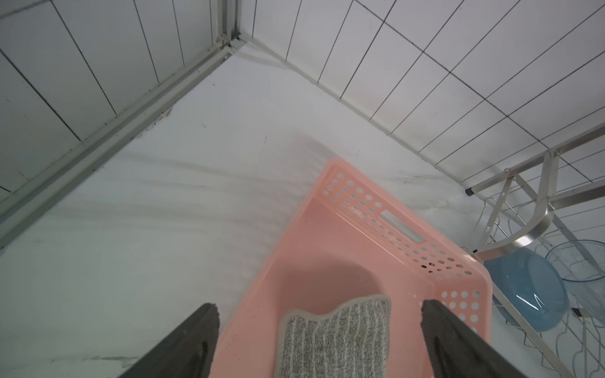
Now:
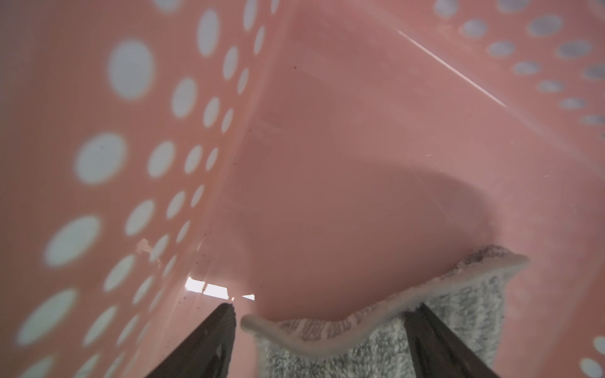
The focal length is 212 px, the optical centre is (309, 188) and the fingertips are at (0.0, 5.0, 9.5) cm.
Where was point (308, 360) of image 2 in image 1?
[308, 320]
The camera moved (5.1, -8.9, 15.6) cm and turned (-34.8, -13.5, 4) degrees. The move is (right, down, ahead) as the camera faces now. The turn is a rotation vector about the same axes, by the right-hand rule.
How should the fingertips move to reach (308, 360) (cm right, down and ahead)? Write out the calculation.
In image 1: (308, 320)
Lens distortion: small
With the camera's turn undone = (308, 320) rotated by (34.8, 13.5, -4) degrees = (360, 176)
Shift in y = 176 - 360 = -184 px
Pixels from centre = 176 - 188 = -12 px
Depth = (focal length * move down - pixels from centre * move ahead) / shift = (212 * (-8.9) - (-12) * 15.6) / (-184) = (-1886.8 - (-187.2)) / (-184) = -1699.6 / (-184) = 9.2 cm
Right of the camera ~ 0.0 cm
Down from the camera ~ 7.0 cm
From the fingertips = (right, down, depth) - fingertips = (0.0, 7.0, 9.2) - (0.0, 5.0, 9.5) = (0.0, 2.0, -0.3) cm
Is that point where the fingertips would close? maybe
